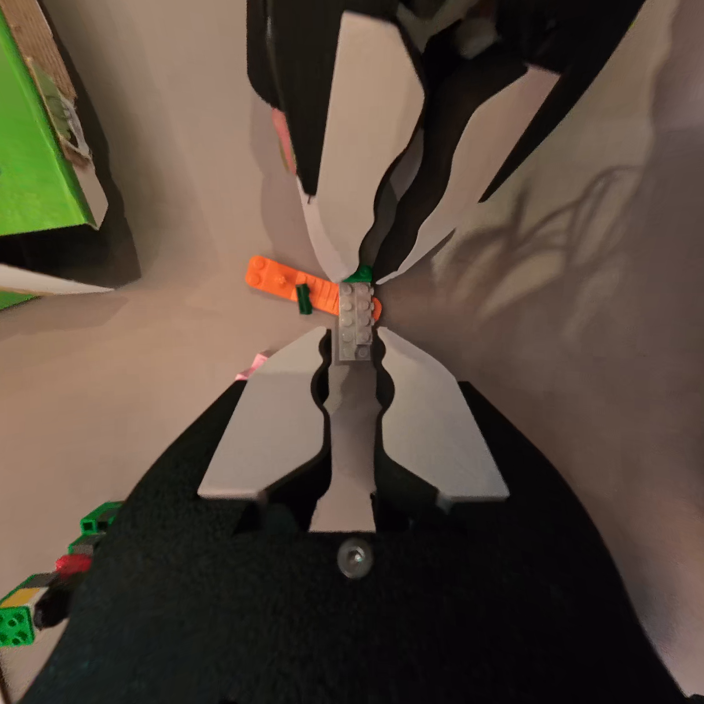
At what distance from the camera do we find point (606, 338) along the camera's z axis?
0.555ft

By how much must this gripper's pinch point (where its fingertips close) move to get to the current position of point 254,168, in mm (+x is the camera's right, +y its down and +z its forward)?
(-52, -88, 12)

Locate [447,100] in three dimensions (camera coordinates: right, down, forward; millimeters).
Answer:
(28, -75, 88)

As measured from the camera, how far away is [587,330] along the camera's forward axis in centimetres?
16.9

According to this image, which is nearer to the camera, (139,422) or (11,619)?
(11,619)

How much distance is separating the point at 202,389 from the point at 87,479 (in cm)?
8.6

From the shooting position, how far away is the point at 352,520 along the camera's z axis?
0.581 feet

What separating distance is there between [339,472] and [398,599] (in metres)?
0.134

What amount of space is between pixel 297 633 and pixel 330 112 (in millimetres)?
105

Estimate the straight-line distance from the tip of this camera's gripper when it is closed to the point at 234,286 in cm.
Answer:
7.3

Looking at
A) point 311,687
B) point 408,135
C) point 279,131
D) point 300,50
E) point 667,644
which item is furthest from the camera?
point 667,644

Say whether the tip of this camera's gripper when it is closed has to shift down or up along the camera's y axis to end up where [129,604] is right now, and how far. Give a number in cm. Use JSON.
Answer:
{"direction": "down", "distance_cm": 4.9}

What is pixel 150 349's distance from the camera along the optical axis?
16.4cm

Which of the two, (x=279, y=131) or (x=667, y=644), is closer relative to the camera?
(x=279, y=131)

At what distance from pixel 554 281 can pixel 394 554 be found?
174 mm

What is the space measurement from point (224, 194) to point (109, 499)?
18.6cm

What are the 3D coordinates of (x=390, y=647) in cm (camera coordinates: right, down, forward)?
(0.5, 4.0, 4.1)

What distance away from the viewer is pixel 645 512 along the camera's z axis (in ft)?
0.590

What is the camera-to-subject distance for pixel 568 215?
0.532 feet

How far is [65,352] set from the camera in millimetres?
163

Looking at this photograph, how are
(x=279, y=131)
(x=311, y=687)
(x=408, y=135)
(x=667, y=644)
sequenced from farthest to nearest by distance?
(x=667, y=644), (x=279, y=131), (x=408, y=135), (x=311, y=687)

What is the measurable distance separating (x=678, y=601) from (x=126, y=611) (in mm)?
302

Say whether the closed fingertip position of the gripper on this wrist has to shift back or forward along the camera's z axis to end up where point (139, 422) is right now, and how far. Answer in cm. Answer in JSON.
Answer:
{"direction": "forward", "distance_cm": 2.4}

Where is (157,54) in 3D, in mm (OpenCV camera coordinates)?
(-99, -151, 150)

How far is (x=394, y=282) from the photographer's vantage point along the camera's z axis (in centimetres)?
16.4

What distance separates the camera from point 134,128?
15.3 cm
